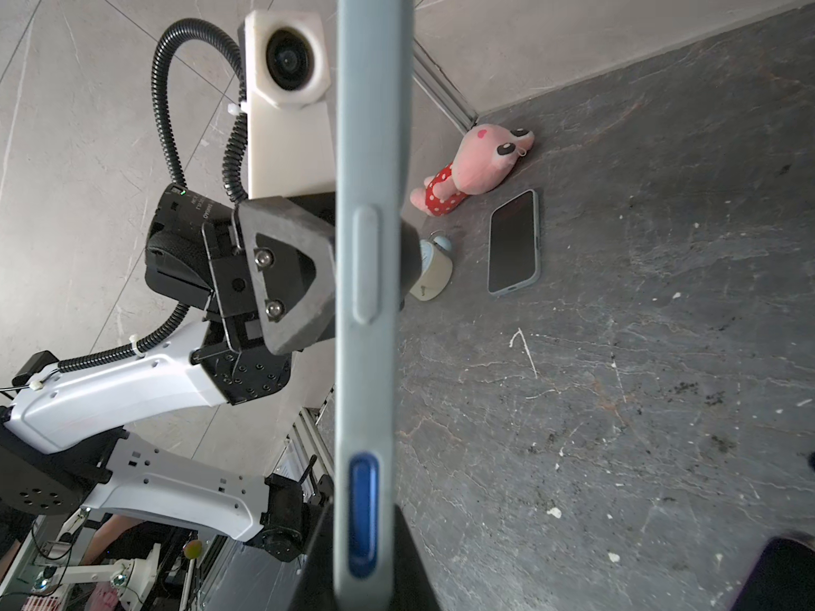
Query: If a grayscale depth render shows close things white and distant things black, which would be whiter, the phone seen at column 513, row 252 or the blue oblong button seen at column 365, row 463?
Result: The blue oblong button
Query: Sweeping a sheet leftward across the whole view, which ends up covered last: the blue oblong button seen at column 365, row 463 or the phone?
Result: The blue oblong button
